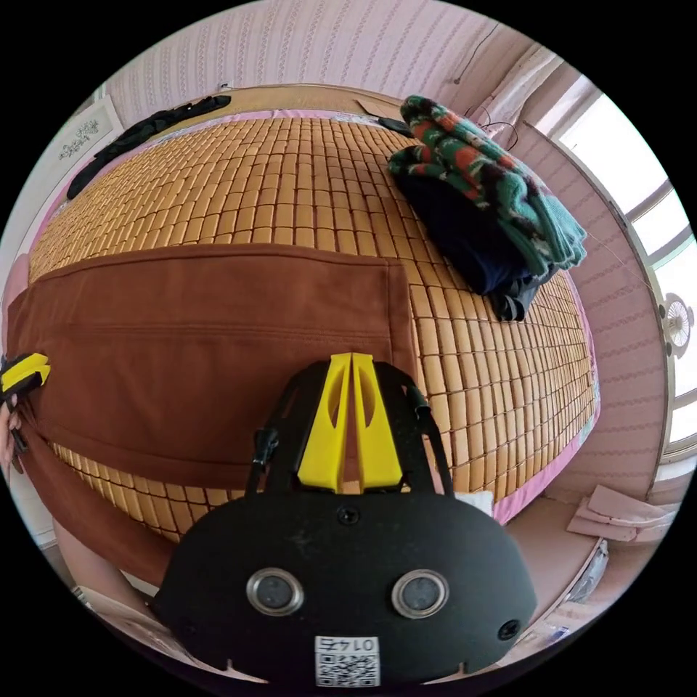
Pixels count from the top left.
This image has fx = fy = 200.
> What's the camera's distance to point column 247, row 349? (Unit: millimeters) Reply in plain English.
Point column 247, row 349 sits 143 mm from the camera.
> Taking depth into account, what's the distance between point column 518, row 395 and point column 247, row 349? (Unit: millimeters) Reply in plain English.
Going straight from point column 518, row 395 to point column 247, row 349 covers 308 mm.
> Report the point-to-point distance between point column 494, row 348 and point column 364, row 287. (Unit: millimeters) Reply in plain English.
The straight-line distance between point column 494, row 348 and point column 364, row 287 is 174 mm.
> From this vantage point, how far off is point column 364, row 287? (Unit: millimeters) Reply in plain English.
Measured from the camera, point column 364, row 287 is 180 mm away.
